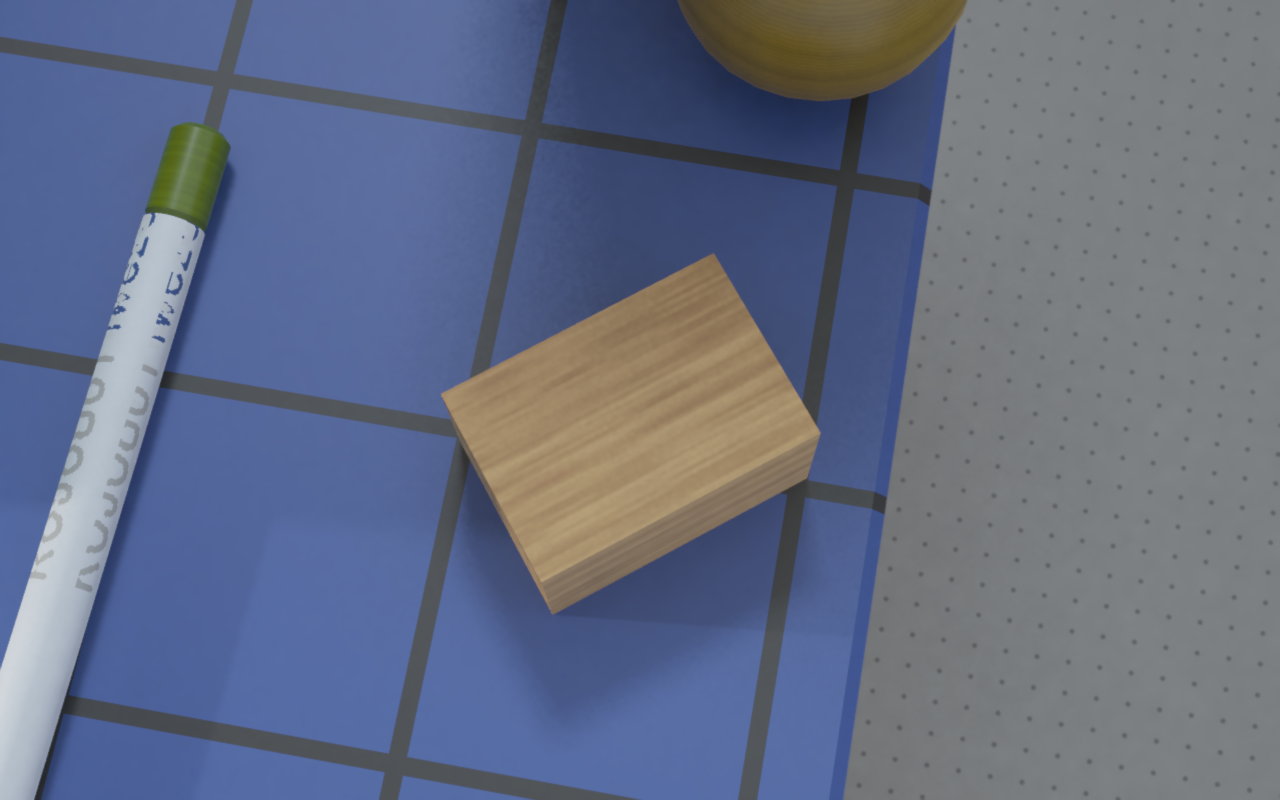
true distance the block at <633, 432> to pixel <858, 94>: 5.9 centimetres
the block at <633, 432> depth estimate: 23.2 centimetres
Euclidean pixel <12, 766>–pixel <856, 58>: 14.2 centimetres
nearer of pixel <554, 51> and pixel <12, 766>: pixel <12, 766>
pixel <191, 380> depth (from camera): 25.9 centimetres
